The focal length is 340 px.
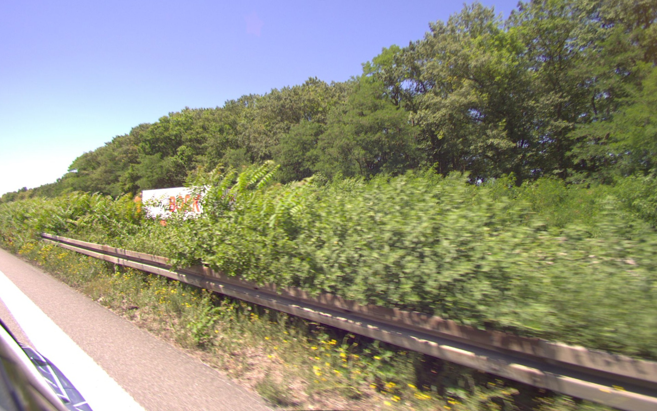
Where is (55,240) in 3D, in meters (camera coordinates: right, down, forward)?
(-8.13, 1.06, 10.35)

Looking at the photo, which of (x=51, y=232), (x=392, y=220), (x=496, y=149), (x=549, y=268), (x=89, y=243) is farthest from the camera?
(x=496, y=149)

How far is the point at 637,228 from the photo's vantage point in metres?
2.55

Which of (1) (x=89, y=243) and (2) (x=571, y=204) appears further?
(2) (x=571, y=204)

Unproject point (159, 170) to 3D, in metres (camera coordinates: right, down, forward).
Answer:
(-32.16, -6.52, 67.09)

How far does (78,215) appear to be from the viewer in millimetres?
10582

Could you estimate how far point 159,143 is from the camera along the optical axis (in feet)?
244

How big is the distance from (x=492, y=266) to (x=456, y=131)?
118 ft

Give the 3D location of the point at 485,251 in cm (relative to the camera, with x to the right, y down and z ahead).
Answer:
(119, 33, 250)

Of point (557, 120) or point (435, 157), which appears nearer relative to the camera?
point (557, 120)

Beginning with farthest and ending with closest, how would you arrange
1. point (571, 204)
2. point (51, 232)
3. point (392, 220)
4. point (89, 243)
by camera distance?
point (571, 204)
point (51, 232)
point (89, 243)
point (392, 220)

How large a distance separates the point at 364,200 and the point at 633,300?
2.34 metres

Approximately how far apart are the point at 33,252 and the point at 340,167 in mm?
33844

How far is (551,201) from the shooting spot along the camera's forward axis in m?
24.3

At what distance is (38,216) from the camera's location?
38.3 feet

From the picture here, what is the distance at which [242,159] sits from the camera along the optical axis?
54.4m

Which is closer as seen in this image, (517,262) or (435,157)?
(517,262)

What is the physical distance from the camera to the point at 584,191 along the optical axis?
2218 centimetres

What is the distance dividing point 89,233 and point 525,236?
1121 cm

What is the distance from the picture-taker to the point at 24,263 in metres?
9.53

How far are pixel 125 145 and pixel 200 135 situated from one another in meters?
19.8

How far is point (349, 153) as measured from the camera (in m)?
39.4

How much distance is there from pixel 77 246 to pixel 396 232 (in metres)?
9.05
